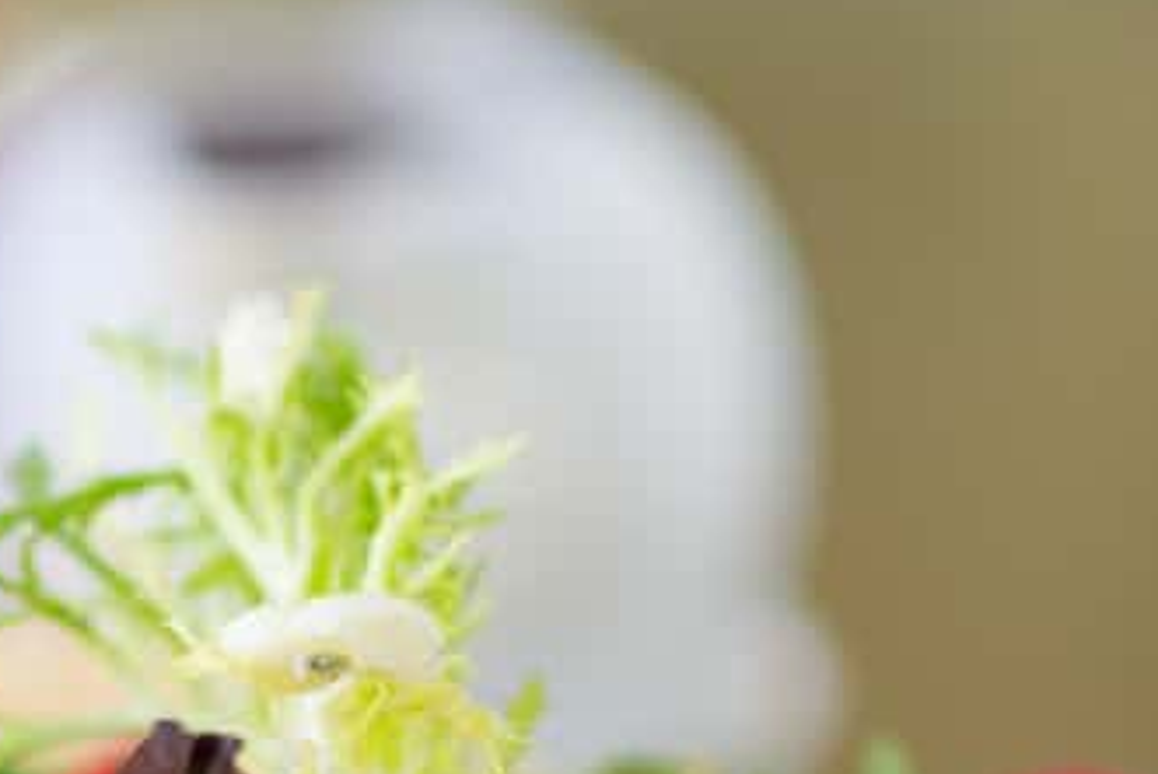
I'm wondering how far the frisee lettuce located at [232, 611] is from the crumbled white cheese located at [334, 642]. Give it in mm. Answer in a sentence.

A string stretched from the crumbled white cheese located at [334, 642] to the frisee lettuce located at [232, 611] would measure 57 millimeters.

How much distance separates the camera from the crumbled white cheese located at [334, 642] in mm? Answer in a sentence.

Looking through the camera, the crumbled white cheese located at [334, 642] is about 509 millimeters away.

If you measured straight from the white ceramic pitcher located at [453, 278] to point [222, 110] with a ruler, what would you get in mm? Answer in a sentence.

A string stretched from the white ceramic pitcher located at [453, 278] to point [222, 110] would measure 64 millimeters.

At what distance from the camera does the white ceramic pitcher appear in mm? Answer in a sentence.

From the viewpoint of this photo, the white ceramic pitcher is 810 millimeters away.

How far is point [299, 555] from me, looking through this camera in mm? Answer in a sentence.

The scene depth at point [299, 555] is 533 millimeters.

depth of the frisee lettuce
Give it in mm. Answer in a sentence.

In camera coordinates, the frisee lettuce has a depth of 566 millimeters.

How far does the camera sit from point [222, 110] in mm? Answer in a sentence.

The depth of point [222, 110] is 864 millimeters.

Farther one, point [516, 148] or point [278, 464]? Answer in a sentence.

Of point [516, 148] and point [278, 464], the one with the larger depth is point [516, 148].

